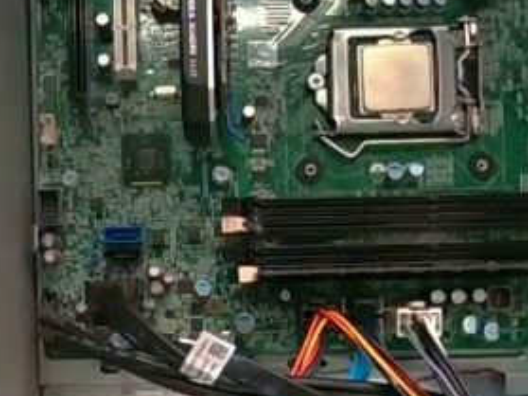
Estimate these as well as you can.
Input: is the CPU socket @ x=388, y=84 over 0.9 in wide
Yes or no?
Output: Yes.
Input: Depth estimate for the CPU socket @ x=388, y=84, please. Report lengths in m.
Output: 0.32 m.
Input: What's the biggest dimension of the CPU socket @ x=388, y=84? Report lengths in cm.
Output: 7 cm.
